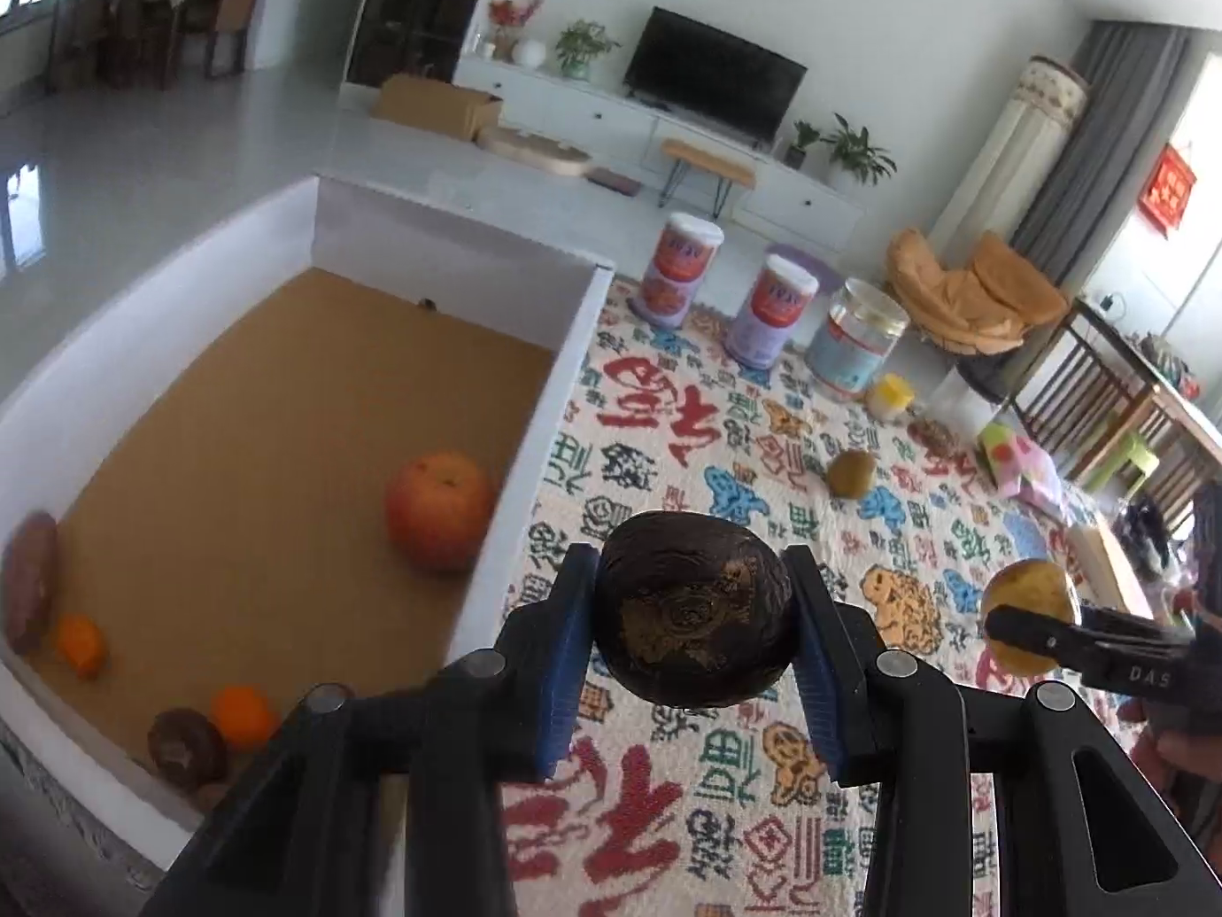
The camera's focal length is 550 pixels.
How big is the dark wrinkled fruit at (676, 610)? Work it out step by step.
Physical size ≈ 4.0 cm
Opposite edges: (592, 610), (794, 610)
Size in the image = 794 - 592 = 202 px
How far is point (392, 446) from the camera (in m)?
0.336
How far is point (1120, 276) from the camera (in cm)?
192.7
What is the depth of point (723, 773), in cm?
26.5
